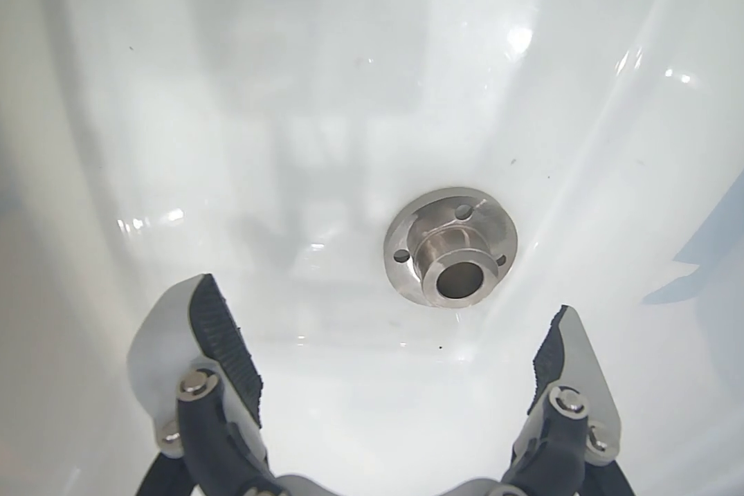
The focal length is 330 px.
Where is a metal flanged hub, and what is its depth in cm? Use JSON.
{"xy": [448, 252], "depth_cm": 12.3}
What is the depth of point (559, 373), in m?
0.095
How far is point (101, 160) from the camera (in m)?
0.111
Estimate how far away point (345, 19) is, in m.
0.093
